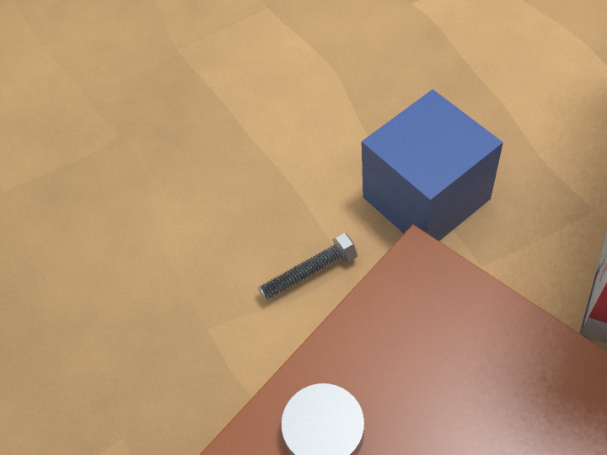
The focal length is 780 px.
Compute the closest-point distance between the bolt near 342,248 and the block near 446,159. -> About 18 millimeters.
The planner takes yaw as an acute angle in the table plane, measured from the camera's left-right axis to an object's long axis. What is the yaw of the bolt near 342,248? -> About 30 degrees.
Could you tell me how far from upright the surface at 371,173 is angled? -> About 0 degrees.
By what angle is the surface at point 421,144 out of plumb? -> About 90 degrees.
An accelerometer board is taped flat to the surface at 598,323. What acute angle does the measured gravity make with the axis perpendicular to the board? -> About 90 degrees.
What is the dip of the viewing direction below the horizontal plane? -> About 58 degrees.
